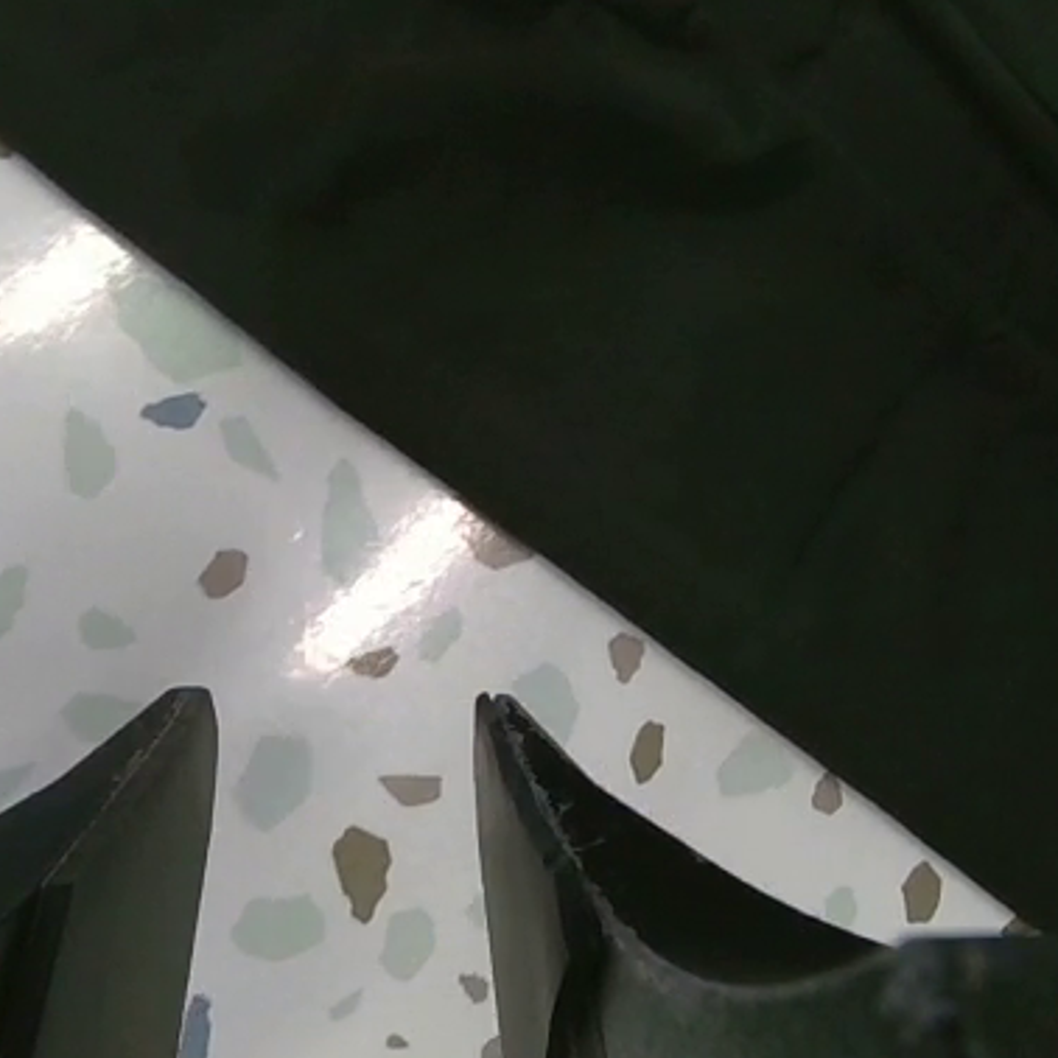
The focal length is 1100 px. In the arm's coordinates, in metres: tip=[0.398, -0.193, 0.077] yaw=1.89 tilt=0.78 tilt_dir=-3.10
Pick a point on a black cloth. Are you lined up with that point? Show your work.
Black cloth: pixel (785, 216)
Going straight down, the gripper lands at: (265, 626)
Offset right in the image ≈ 0.110 m
Offset up in the image ≈ 0.084 m
Image right, in the arm's axes = (cos(yaw), sin(yaw)) = (cos(1.89), sin(1.89)) = (-0.314, 0.949)
Image up, in the arm's axes = (-sin(yaw), cos(yaw)) = (-0.949, -0.314)
Move = offset right × image right + offset up × image up = 0.110 × (-0.314, 0.949) + 0.084 × (-0.949, -0.314) = (-0.114, 0.078) m
Target = tip + move = (0.398, -0.193) + (-0.114, 0.078) = (0.284, -0.115) m
Length of the move = √((-0.114)² + 0.078²) = 0.138 m
Lined up (within 0.02 m)? 0.138 ≥ 0.02, so no
